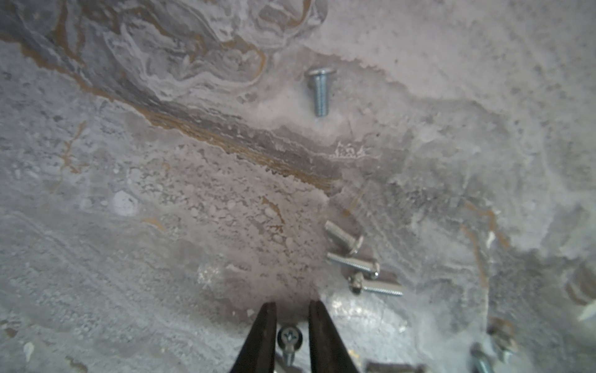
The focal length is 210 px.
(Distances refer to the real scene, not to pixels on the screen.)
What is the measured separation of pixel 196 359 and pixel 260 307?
0.040 meters

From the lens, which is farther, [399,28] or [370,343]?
[370,343]

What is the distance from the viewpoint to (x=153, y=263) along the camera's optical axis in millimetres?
92

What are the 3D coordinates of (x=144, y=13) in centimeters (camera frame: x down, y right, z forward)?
(-6.0, -5.4, 7.6)

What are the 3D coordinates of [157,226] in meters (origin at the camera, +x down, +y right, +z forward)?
(0.014, -0.057, 0.089)

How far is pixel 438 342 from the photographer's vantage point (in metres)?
0.098

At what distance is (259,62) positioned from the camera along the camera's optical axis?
79 mm

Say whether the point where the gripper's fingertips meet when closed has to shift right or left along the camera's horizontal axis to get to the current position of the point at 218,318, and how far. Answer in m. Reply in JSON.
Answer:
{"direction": "left", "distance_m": 0.034}

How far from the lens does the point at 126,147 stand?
0.275 ft

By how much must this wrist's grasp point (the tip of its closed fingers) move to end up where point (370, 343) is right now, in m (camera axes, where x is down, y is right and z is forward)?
(0.017, 0.037, 0.003)

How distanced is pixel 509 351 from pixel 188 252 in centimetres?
15.6

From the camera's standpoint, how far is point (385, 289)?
9.3cm

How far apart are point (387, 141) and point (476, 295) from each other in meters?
0.078

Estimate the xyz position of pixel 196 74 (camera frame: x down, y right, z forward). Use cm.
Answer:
(-4.1, -3.7, 7.9)

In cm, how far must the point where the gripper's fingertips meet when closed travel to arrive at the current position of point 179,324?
5.3

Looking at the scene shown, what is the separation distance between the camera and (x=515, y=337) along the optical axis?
0.322 feet

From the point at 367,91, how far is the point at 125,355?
155 millimetres

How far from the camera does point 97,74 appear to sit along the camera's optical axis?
0.079 m

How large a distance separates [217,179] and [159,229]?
0.033 metres

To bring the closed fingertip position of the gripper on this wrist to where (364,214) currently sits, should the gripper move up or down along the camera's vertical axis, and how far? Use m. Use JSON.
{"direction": "up", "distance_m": 0.041}

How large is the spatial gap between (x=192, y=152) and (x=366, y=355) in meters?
0.117

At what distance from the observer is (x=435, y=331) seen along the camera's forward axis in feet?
0.320

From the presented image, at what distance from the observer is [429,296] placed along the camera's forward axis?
3.72 inches
